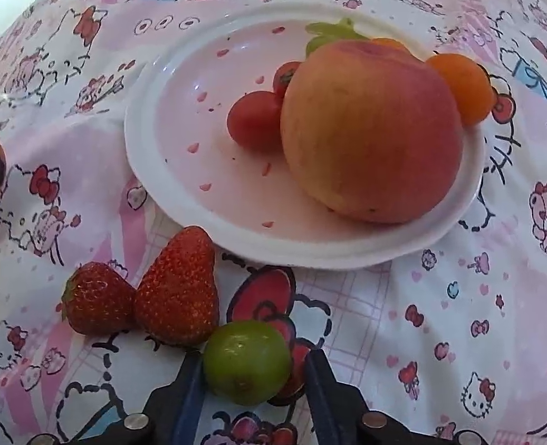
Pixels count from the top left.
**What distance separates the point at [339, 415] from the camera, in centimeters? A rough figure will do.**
Around 8 centimeters.

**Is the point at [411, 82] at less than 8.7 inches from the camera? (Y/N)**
Y.

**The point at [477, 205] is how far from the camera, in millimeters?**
It's roughly 148 millimeters from the lens.

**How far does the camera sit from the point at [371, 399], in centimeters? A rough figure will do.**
About 11 centimeters.

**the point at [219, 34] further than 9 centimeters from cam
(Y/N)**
Y.

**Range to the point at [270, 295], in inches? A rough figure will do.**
Roughly 5 inches.

